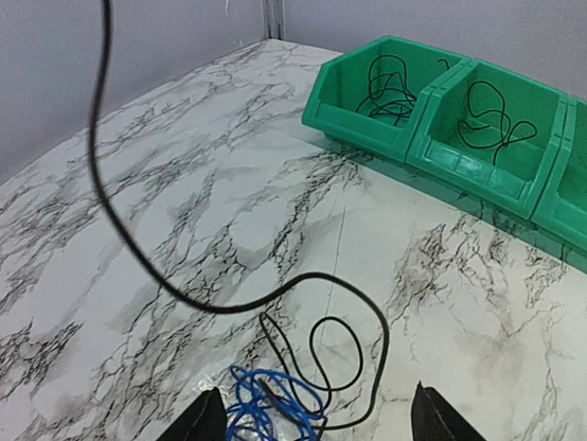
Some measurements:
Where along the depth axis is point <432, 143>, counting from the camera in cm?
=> 29.0 cm
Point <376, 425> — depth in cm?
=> 18.1 cm
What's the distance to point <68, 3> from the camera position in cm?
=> 37.9 cm
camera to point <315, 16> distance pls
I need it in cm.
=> 63.0 cm
